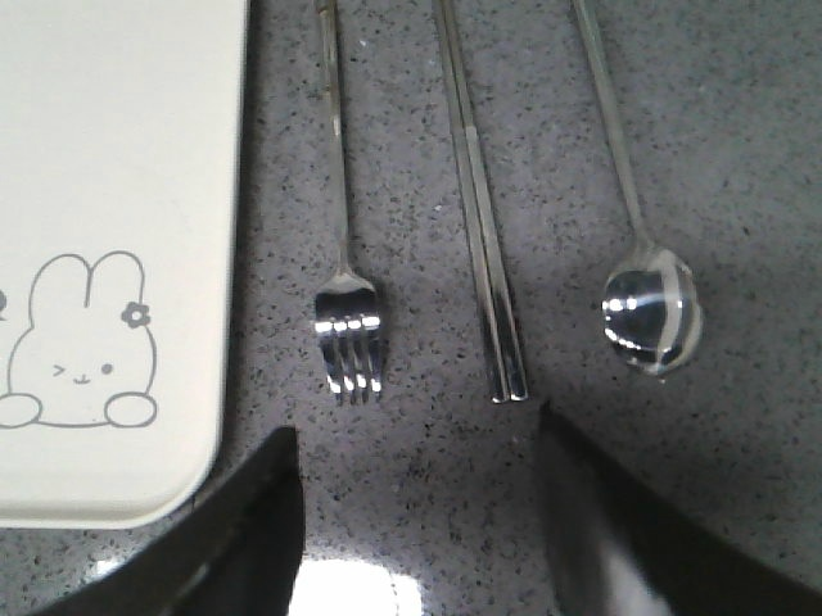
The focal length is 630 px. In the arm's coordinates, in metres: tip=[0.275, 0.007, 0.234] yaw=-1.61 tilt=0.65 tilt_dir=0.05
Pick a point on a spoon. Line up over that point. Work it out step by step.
Spoon: pixel (651, 311)
Where the gripper would land: (443, 473)
Offset right in the picture ≈ 0.082 m
Offset up in the picture ≈ 0.058 m
Picture right, in the arm's axes = (cos(yaw), sin(yaw)) = (cos(-1.61), sin(-1.61)) = (-0.039, -0.999)
Picture up, in the arm's axes = (-sin(yaw), cos(yaw)) = (0.999, -0.039)
Move = offset right × picture right + offset up × picture up = 0.082 × (-0.039, -0.999) + 0.058 × (0.999, -0.039) = (0.055, -0.084) m
Goal = tip + move = (0.275, 0.007) + (0.055, -0.084) = (0.330, -0.077) m
Length of the move = √(0.055² + (-0.084)²) = 0.100 m
Lined up already (within 0.02 m)? 0.100 ≥ 0.02, so no
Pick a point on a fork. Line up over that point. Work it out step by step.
Fork: pixel (347, 307)
Where the gripper would land: (443, 473)
Offset right in the picture ≈ -0.033 m
Offset up in the picture ≈ 0.060 m
Picture right, in the arm's axes = (cos(yaw), sin(yaw)) = (cos(-1.61), sin(-1.61)) = (-0.039, -0.999)
Picture up, in the arm's axes = (-sin(yaw), cos(yaw)) = (0.999, -0.039)
Move = offset right × picture right + offset up × picture up = -0.033 × (-0.039, -0.999) + 0.060 × (0.999, -0.039) = (0.061, 0.031) m
Goal = tip + move = (0.275, 0.007) + (0.061, 0.031) = (0.336, 0.038) m
Length of the move = √(0.061² + 0.031²) = 0.068 m
Lined up already (within 0.02 m)? 0.068 ≥ 0.02, so no
